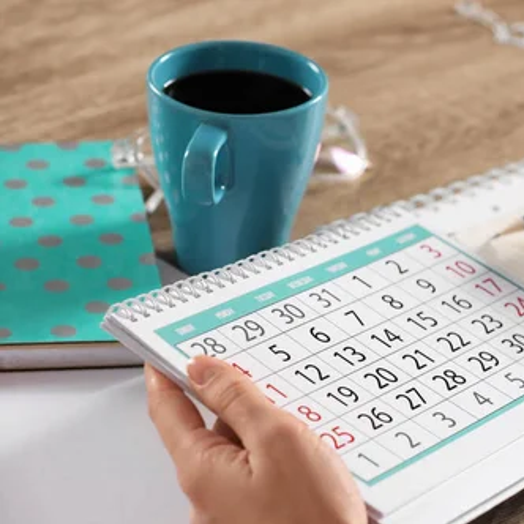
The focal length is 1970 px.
the calendar page at 404,357 / the blue ceramic mug at 232,152 distance: 4.8 inches
the blue ceramic mug depth: 32.9 inches
the calendar page at 404,357 z distance from camera: 31.1 inches
depth reading for the surface at 395,485: 28.9 inches
